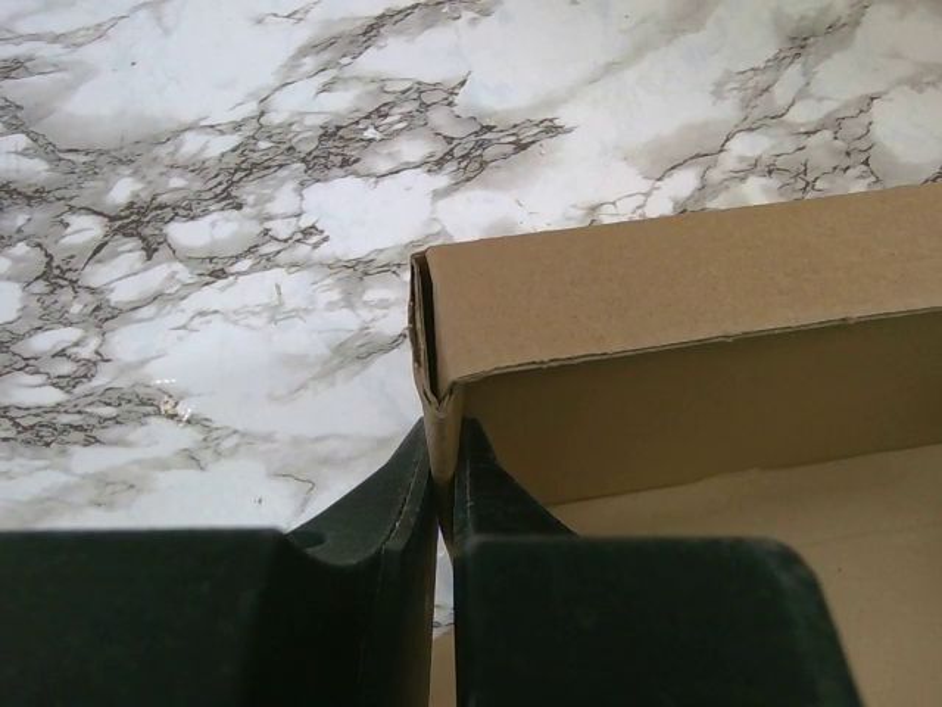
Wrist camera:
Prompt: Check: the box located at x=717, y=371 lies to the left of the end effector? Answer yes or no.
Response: No

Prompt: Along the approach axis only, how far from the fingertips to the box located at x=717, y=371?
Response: 2.9 cm

